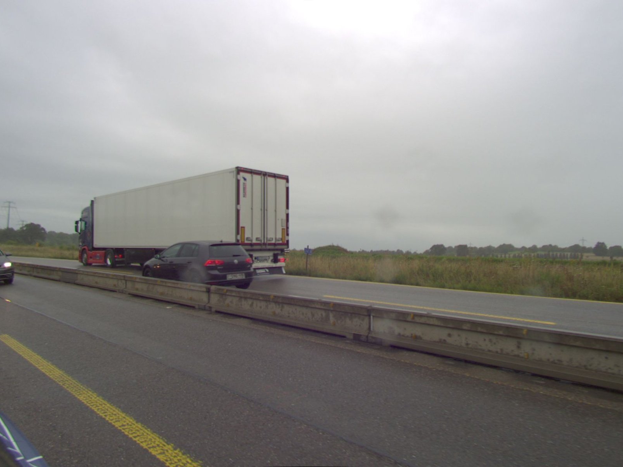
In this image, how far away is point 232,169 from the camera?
46.1ft

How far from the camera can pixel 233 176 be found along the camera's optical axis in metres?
13.9

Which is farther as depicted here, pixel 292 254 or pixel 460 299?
pixel 292 254

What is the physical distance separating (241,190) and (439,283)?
754 cm

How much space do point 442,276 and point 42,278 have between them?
1585 cm

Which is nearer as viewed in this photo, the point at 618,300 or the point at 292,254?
the point at 618,300

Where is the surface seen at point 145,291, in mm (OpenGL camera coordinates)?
(-4260, -1441, -9967)

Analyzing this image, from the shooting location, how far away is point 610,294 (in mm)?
10164

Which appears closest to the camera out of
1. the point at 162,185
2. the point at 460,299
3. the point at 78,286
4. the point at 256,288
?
the point at 256,288

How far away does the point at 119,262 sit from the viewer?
66.5 ft

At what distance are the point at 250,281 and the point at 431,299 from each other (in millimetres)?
4480

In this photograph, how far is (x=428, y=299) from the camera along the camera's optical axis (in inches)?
375

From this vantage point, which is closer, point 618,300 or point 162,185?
point 618,300

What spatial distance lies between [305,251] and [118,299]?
255 inches

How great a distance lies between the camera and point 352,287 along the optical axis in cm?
1238

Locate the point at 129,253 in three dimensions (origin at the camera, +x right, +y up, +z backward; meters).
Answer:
(-9.20, -0.97, -19.59)

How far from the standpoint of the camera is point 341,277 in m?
15.7

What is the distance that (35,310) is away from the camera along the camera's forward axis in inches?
325

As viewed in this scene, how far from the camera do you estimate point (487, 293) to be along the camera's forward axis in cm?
1067

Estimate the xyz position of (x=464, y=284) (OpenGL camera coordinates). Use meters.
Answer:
(5.60, -1.81, -14.24)

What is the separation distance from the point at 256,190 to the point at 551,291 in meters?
9.49

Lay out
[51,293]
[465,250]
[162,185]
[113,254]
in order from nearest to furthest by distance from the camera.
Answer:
[51,293] → [162,185] → [113,254] → [465,250]

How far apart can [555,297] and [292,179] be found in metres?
8.61
